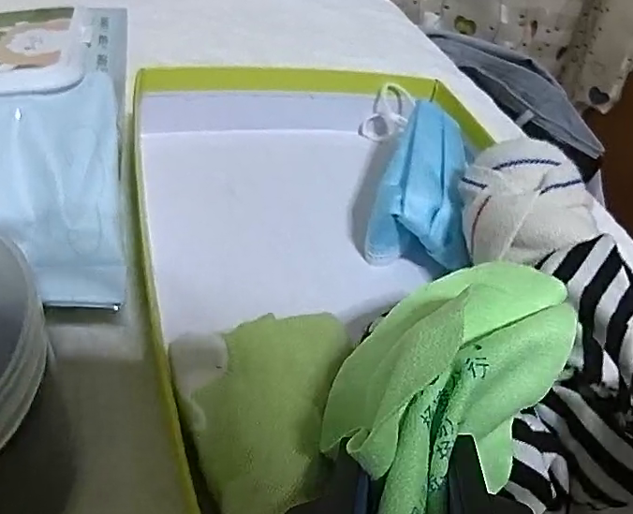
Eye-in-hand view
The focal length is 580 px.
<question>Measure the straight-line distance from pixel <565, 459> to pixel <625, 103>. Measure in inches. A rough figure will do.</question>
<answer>39in</answer>
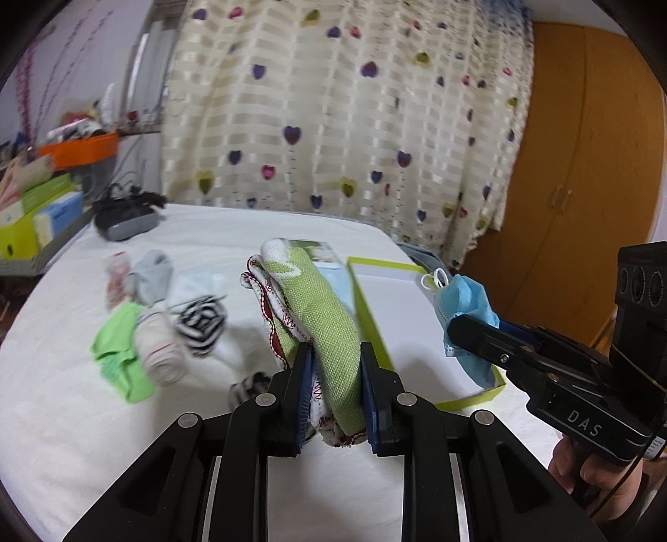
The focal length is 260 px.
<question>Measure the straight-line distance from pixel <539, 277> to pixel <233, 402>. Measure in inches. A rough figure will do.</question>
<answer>42in</answer>
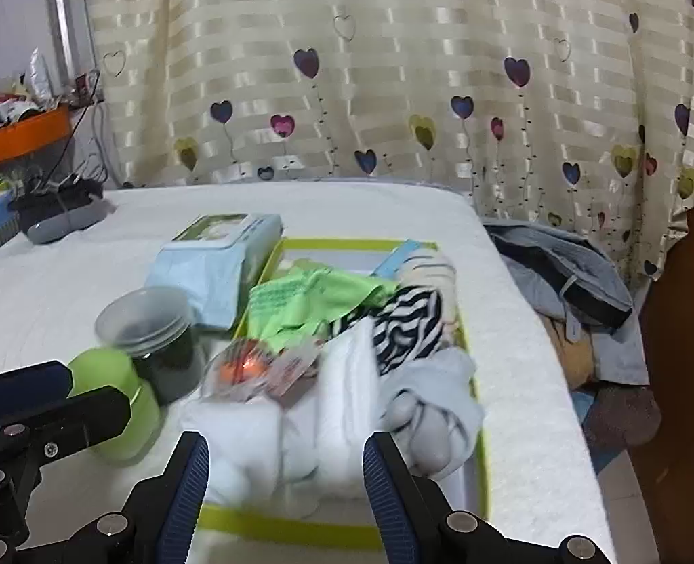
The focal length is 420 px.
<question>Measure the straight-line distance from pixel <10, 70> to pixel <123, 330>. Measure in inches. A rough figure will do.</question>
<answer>41in</answer>
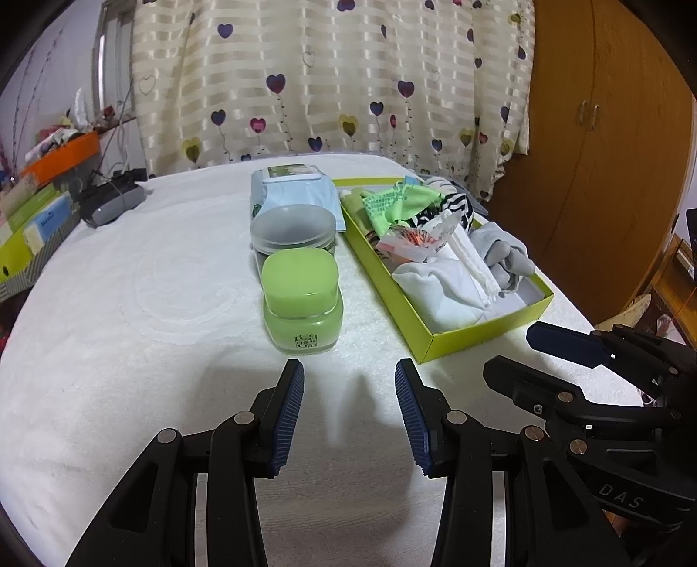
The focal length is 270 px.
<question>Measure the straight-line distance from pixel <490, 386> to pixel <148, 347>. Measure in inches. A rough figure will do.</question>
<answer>10in</answer>
